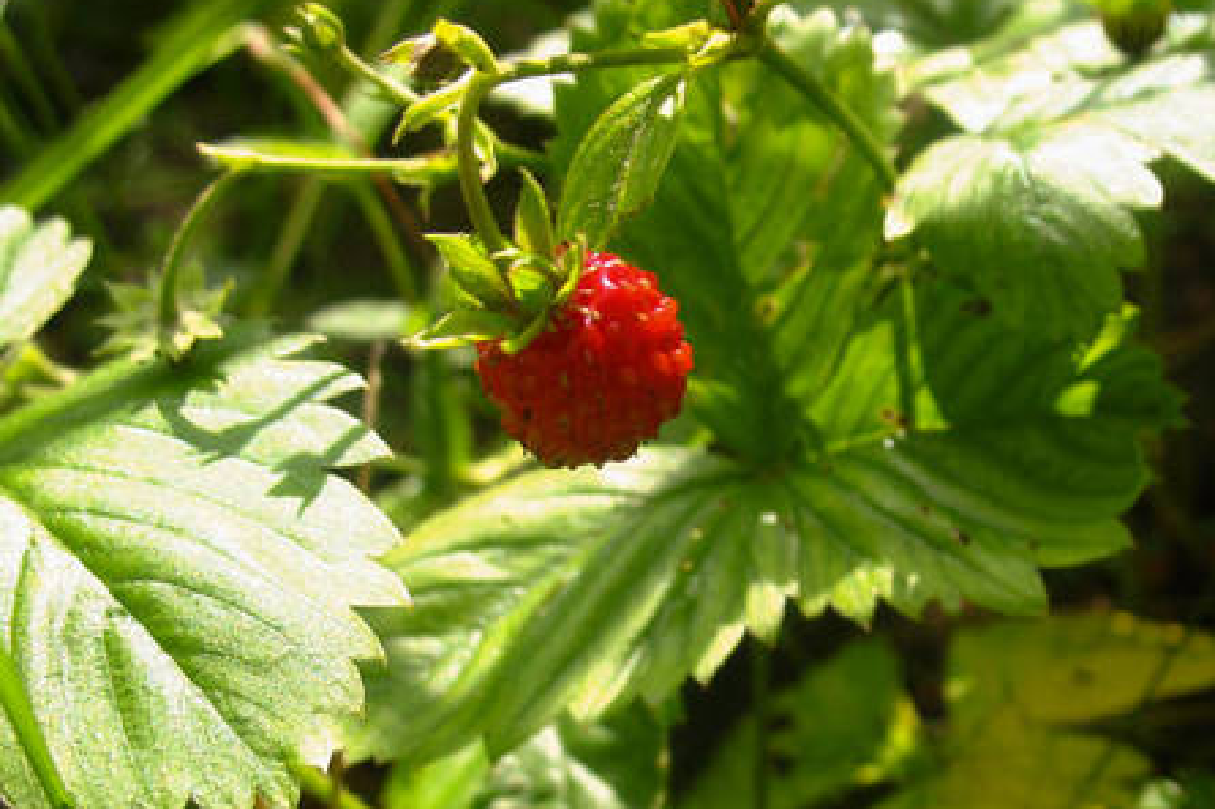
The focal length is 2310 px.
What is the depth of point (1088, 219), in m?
0.14
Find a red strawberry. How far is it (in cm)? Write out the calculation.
Location: (595, 369)
Edges: (521, 442), (671, 298)
Size in pixels = sqrt((671 - 521)^2 + (442 - 298)^2) = 208 px
Actual size: about 1.1 cm
Depth = focal length * actual size / size in pixels = 2310 * 1.1 / 208 = 12.2 cm
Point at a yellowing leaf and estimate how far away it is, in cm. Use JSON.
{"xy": [1033, 744], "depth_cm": 17.4}
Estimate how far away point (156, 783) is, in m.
0.12
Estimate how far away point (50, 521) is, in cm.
13.3
